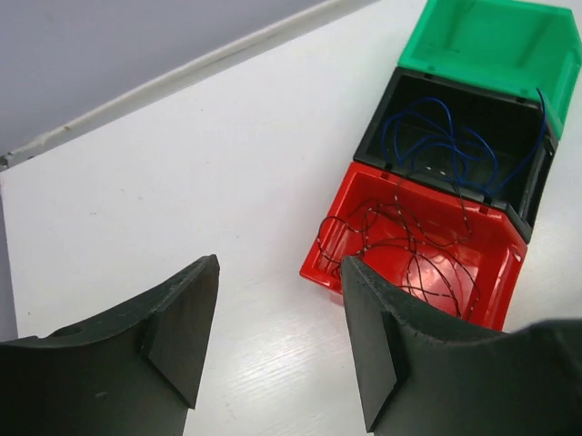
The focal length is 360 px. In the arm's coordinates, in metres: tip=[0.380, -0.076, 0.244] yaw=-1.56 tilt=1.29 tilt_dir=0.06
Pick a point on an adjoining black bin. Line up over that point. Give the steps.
Adjoining black bin: pixel (506, 120)
Going straight down, the gripper lands at: (326, 326)
Gap right in the picture ≈ 0.195 m
Gap up in the picture ≈ 0.191 m
Picture right, in the arm's axes = (cos(yaw), sin(yaw)) = (cos(-1.56), sin(-1.56)) = (0.011, -1.000)
Picture up, in the arm's axes = (-sin(yaw), cos(yaw)) = (1.000, 0.011)
Move = gap right × picture right + gap up × picture up = 0.195 × (0.011, -1.000) + 0.191 × (1.000, 0.011) = (0.193, -0.193) m
Goal = tip + move = (0.380, -0.076) + (0.193, -0.193) = (0.573, -0.269) m
Distance to move = √(0.193² + (-0.193)²) = 0.273 m
Lined up to begin with (within 0.02 m)? 0.273 ≥ 0.02, so no
